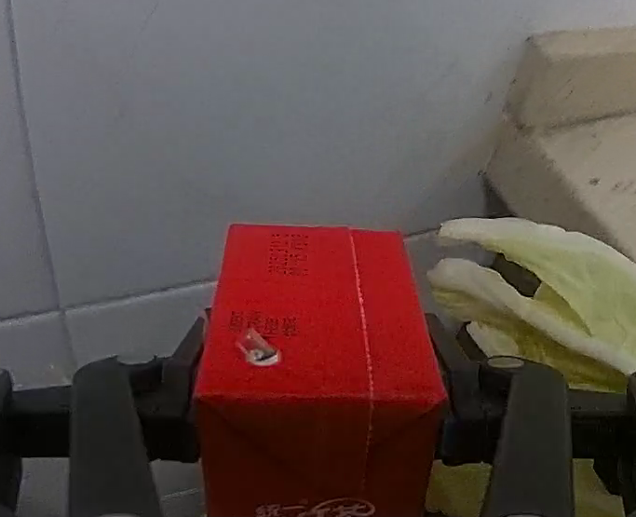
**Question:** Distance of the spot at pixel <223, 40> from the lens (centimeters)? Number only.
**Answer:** 22.4

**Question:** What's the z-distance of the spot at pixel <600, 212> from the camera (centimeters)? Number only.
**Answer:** 26.9

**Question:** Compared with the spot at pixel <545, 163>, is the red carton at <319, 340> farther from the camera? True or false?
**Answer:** False.

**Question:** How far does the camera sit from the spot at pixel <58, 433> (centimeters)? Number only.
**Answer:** 9.3

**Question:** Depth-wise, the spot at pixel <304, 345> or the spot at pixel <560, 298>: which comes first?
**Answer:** spot at pixel <304, 345>

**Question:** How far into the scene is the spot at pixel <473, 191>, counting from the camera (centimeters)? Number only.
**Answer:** 34.4

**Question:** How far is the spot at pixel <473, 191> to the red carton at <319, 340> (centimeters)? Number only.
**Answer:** 25.0

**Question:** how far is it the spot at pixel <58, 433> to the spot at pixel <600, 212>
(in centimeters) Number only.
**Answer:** 23.7

